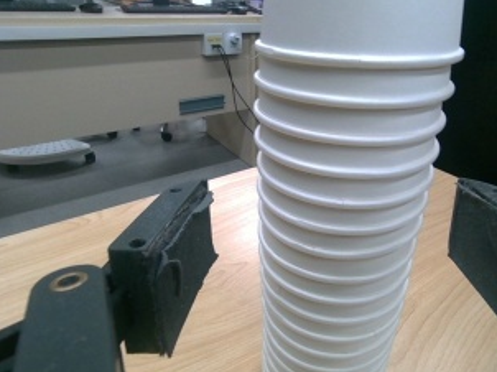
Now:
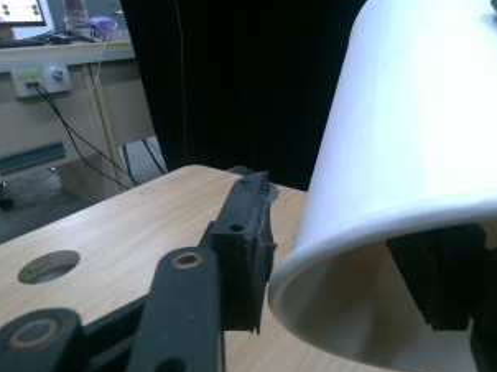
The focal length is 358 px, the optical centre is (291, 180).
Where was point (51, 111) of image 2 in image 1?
[224, 69]
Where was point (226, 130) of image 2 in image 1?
hidden
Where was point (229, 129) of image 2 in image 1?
hidden
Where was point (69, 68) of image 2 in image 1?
[243, 35]
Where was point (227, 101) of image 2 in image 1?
hidden
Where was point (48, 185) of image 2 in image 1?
[196, 127]
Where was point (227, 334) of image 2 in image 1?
[413, 252]
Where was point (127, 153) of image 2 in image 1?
hidden
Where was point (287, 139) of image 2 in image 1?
hidden
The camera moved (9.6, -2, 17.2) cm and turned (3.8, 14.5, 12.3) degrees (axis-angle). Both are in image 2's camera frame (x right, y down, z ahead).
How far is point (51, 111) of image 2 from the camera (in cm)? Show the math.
Same point in image 1: (224, 69)
Lens distortion: small
With the camera's turn undone = (224, 69) rotated by (-3.8, -14.5, -12.3) degrees = (104, 114)
Shift in x = 104 - 51 = 53 px
Pixels from centre = 104 - 291 = -187 px
Depth = (focal length * move right - pixels from centre * move ahead) / shift = (358 * 9.6 - (-187) * 17.2) / 53 = (3436.8 - (-3216.4)) / 53 = 6653.2 / 53 = 125.5 cm
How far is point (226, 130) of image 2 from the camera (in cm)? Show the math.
Same point in image 1: hidden, so can't triangulate
Depth by eye ~ 145.2 cm
